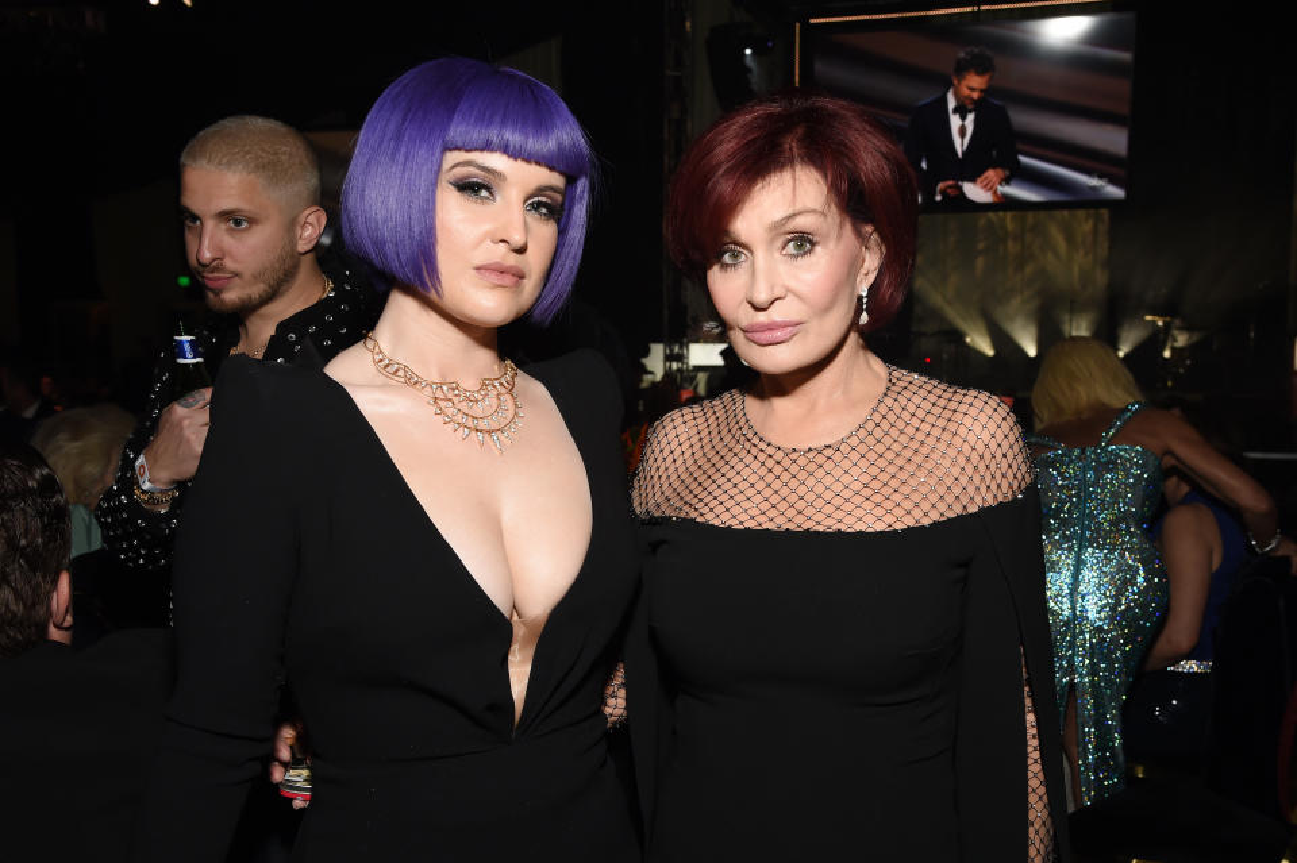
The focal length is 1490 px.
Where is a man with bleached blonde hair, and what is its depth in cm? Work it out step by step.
Pixel: (243, 305)
Opposite edges: (138, 565), (296, 131)
Span in pixels = √((296 − 138)² + (565 − 131)²) = 462 px
Physical span ≈ 61.2 cm
Depth = focal length × physical span / span in pixels = 1490 × 61.2 / 462 = 197.4 cm
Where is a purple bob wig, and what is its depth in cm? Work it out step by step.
Pixel: (458, 126)
Opposite edges: (342, 193), (582, 134)
Span in pixels = √((582 − 342)² + (193 − 134)²) = 247 px
Physical span ≈ 24.8 cm
Depth = focal length × physical span / span in pixels = 1490 × 24.8 / 247 = 149.6 cm
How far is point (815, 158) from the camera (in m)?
1.680
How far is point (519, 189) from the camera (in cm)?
150.6
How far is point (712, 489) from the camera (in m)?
1.769
